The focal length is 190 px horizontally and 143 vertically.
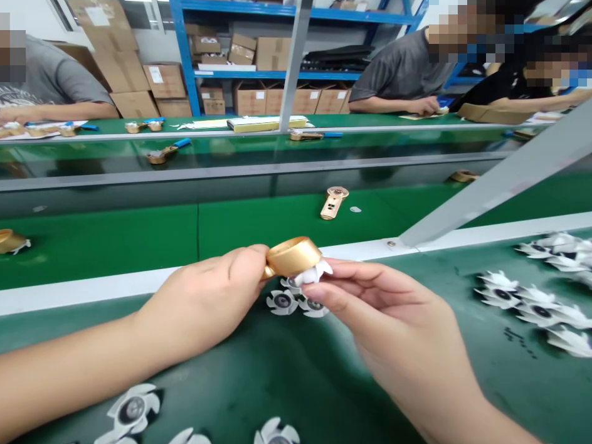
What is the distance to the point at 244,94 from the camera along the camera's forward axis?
1.69m

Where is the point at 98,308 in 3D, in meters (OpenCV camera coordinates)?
(-0.220, 0.130, 0.177)

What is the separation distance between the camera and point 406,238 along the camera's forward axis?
1.199 ft

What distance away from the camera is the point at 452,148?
6.548ft

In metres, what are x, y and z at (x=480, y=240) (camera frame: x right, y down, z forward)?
(0.310, 0.041, 0.419)

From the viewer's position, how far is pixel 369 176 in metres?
1.73

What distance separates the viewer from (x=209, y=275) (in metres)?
0.14

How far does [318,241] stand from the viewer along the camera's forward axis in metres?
0.36

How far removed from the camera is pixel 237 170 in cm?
86.1

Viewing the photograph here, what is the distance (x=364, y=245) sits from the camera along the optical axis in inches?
13.87

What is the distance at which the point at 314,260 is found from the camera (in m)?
0.15

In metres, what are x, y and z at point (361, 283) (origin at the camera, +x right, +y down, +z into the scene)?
(0.054, 0.072, 0.191)
